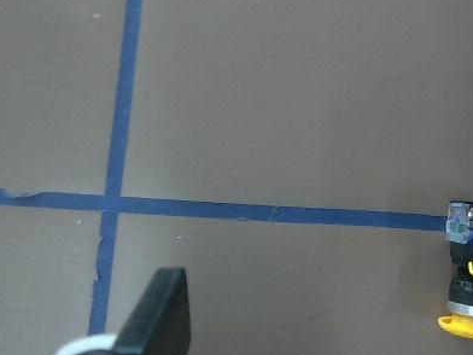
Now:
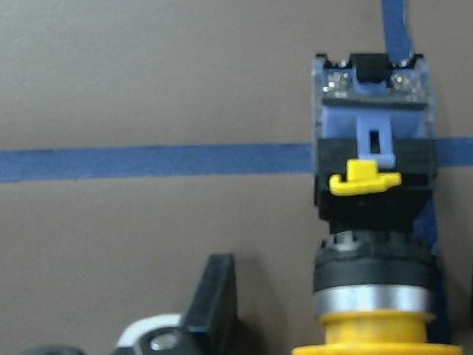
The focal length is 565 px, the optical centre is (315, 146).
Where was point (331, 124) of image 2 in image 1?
[469, 238]
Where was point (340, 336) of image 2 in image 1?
[460, 320]
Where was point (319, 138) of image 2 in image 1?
[464, 243]
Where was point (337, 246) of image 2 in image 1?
[465, 288]
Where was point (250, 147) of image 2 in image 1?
[417, 216]
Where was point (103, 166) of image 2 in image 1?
[349, 219]
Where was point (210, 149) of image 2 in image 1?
[399, 214]
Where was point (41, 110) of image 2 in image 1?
[317, 186]
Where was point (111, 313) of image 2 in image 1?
[355, 288]
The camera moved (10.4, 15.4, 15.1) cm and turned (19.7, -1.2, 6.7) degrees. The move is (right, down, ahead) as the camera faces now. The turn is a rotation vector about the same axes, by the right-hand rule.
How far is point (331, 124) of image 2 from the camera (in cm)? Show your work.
Match in image 1: (469, 238)
Lens distortion: small
Without the rotation = (469, 238) rotated by (-19.7, 1.2, -6.7) degrees = (525, 436)
Parallax in y = 436 − 124 = 312 px
Pixels from centre = 436 − 146 = 290 px
Depth = (focal length × move down − pixels from centre × move ahead) ÷ parallax = (565 × 15.4 − 290 × 15.1) ÷ 312 = (8701 − 4379) ÷ 312 = 4322 ÷ 312 = 13.9 cm
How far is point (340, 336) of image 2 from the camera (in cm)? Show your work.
Match in image 1: (460, 320)
Lens distortion: small
Without the rotation = (460, 320) rotated by (-19.7, 1.2, -6.7) degrees = (537, 546)
Parallax in y = 546 − 336 = 210 px
Pixels from centre = 546 − 146 = 400 px
Depth = (focal length × move down − pixels from centre × move ahead) ÷ parallax = (565 × 15.4 − 400 × 15.1) ÷ 210 = (8701 − 6040) ÷ 210 = 2661 ÷ 210 = 12.7 cm
